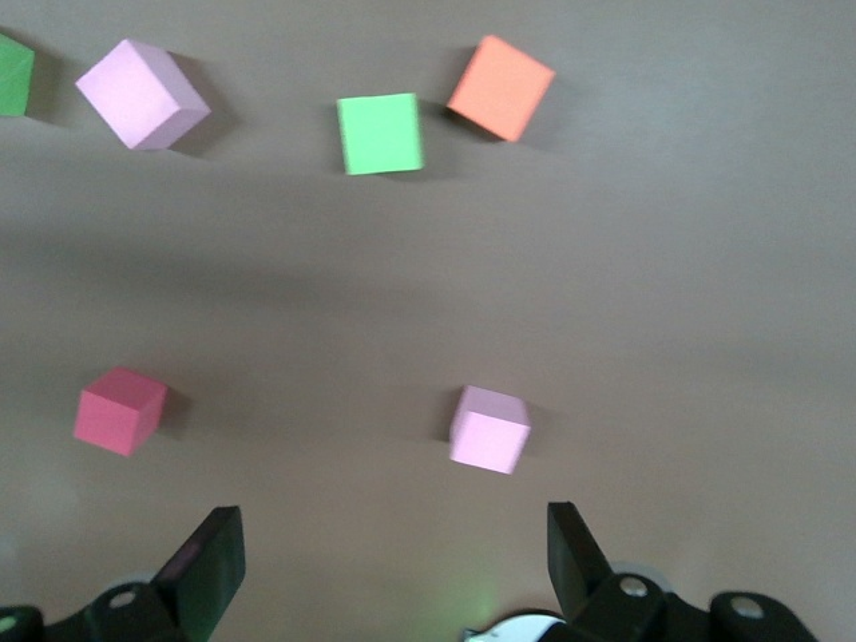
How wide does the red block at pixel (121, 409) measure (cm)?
Roughly 8.5 cm
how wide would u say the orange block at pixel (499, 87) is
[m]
Roughly 0.063 m
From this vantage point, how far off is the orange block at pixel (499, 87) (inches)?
Roughly 15.9 in
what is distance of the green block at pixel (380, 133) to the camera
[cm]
Roughly 41.9 cm
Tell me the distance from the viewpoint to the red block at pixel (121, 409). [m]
Roughly 0.524 m
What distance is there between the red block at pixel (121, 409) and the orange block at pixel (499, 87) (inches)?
Roughly 18.7 in
